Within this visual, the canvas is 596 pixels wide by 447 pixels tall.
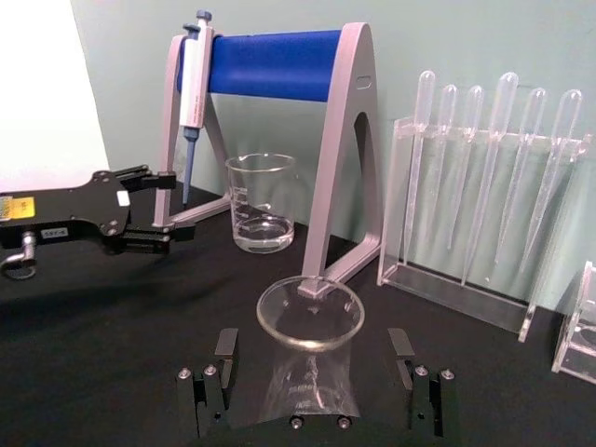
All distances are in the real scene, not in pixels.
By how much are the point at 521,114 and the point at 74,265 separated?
0.526 metres

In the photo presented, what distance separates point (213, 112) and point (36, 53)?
57.1 cm

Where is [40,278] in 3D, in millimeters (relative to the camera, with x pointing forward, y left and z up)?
(441, 310, -67)

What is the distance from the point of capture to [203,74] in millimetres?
447

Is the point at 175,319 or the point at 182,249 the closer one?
the point at 175,319

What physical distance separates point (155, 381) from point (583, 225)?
1.344ft

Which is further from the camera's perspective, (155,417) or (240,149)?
(240,149)

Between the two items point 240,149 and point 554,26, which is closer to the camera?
point 554,26

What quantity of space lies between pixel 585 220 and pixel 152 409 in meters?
0.411

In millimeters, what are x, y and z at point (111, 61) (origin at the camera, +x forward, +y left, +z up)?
(809, 410, 360)

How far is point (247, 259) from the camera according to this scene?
0.480 meters

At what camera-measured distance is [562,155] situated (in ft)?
0.939

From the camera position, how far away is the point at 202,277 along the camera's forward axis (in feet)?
1.445

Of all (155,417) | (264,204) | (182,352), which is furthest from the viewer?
(264,204)

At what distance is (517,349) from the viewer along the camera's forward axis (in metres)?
0.329

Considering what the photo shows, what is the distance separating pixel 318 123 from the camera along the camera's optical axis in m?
0.507

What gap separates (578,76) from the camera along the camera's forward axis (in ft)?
1.012

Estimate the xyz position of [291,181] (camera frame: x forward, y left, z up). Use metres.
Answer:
(0.476, 0.006, 0.055)

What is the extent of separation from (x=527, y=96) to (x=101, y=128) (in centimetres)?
96.1

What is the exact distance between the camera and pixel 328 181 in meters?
0.359

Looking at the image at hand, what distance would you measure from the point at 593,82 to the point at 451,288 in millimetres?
227

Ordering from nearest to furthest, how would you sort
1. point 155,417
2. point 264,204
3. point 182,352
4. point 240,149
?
point 155,417, point 182,352, point 264,204, point 240,149

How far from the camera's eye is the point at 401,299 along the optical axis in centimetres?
39.8
